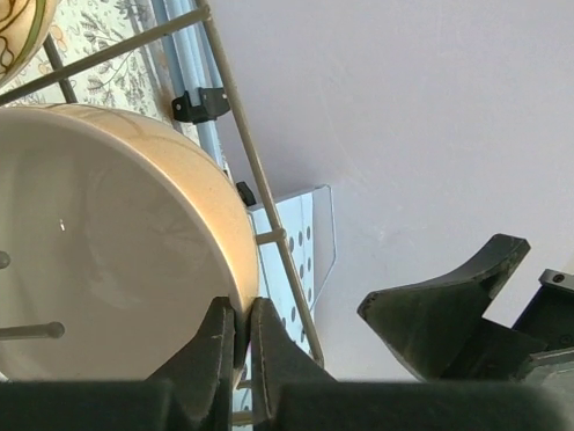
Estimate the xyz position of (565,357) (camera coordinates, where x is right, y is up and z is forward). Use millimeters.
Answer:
(98, -50, 180)

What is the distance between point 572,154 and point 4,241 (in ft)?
2.117

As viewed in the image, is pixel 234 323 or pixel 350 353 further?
pixel 350 353

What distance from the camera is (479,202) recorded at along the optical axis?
0.664m

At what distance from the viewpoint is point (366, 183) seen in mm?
685

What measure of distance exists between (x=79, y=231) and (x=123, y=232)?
0.017 metres

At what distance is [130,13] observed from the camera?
0.483m

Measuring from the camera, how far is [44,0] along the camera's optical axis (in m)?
0.147

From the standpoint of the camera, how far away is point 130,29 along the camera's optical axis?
0.474 metres

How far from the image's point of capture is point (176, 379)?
0.082 m

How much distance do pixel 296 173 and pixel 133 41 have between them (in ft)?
1.676

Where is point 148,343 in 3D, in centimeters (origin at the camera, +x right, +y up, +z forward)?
(-5.2, -4.8, 18.3)

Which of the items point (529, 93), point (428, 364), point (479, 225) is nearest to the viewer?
point (428, 364)

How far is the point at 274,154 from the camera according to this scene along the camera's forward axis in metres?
0.697

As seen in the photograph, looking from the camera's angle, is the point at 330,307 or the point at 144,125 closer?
the point at 144,125

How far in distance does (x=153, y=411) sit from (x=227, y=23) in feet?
2.259

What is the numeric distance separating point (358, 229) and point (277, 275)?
0.202 m

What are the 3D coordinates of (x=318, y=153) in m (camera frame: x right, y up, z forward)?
(0.042, 0.083, 0.686)

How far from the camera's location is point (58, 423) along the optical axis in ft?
0.102

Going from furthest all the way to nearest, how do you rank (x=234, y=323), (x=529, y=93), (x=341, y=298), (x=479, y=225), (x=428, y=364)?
(x=341, y=298), (x=479, y=225), (x=529, y=93), (x=428, y=364), (x=234, y=323)

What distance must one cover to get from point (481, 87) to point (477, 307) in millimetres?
422

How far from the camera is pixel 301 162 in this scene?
693 millimetres

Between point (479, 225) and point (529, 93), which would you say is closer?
point (529, 93)
